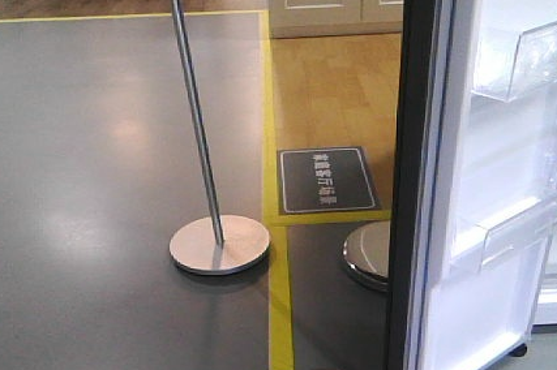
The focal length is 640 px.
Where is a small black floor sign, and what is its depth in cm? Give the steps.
Location: (322, 180)
Opposite edges: (281, 182), (369, 177)
Size in pixels = √((369 − 281)² + (182 − 177)²) = 88 px
True size ≈ 28.8 cm
Distance = focal length × true size ÷ size in pixels = 640 × 28.8 ÷ 88 = 209.5 cm
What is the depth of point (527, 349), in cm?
139.9
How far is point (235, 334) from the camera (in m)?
1.482
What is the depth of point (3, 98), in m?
2.827
